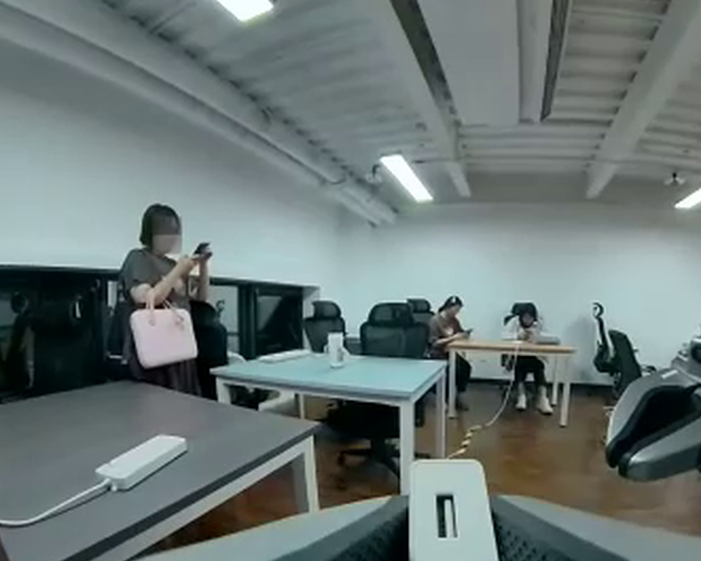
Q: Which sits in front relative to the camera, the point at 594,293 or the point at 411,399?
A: point at 411,399
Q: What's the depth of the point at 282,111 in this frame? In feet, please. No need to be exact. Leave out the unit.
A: 10
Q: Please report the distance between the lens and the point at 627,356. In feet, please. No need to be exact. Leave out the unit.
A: 6
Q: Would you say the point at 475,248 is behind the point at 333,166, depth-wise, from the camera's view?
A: yes
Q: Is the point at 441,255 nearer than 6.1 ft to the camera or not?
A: no
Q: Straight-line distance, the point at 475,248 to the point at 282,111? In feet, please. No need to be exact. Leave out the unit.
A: 10
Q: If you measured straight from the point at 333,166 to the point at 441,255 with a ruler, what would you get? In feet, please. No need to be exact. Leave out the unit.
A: 7
